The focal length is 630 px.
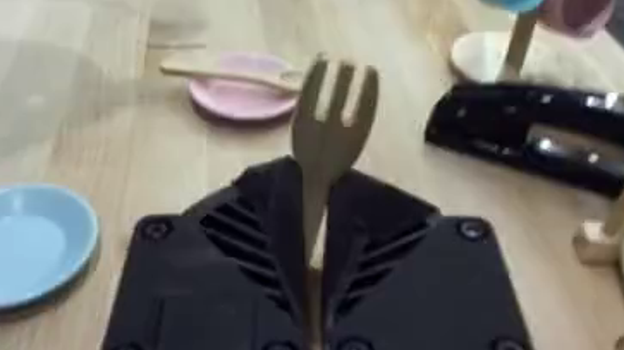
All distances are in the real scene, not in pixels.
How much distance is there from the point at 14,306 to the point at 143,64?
215mm

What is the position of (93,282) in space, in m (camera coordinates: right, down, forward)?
(-0.106, 0.052, 0.309)

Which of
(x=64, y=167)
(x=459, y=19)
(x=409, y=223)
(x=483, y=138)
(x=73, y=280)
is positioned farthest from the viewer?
(x=459, y=19)

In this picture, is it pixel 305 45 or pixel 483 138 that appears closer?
pixel 483 138

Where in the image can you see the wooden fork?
(329, 158)

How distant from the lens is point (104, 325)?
0.292m

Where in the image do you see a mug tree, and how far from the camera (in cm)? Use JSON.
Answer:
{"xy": [521, 42], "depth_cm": 47.3}

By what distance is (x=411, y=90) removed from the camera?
0.461 meters

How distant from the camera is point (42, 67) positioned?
17.37 inches

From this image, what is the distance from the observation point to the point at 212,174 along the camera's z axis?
1.227 ft

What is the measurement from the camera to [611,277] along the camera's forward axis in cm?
34.1

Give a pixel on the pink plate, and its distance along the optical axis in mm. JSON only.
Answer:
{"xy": [251, 95], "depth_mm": 429}

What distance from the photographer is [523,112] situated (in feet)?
1.257

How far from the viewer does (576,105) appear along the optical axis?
0.374 meters

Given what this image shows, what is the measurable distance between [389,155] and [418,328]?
0.948 ft

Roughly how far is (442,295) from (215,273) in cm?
4.6

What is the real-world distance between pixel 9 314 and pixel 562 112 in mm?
317

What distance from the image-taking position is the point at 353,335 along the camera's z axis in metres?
0.118

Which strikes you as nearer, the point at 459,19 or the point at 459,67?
the point at 459,67

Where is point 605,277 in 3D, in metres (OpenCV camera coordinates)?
(0.157, 0.054, 0.341)
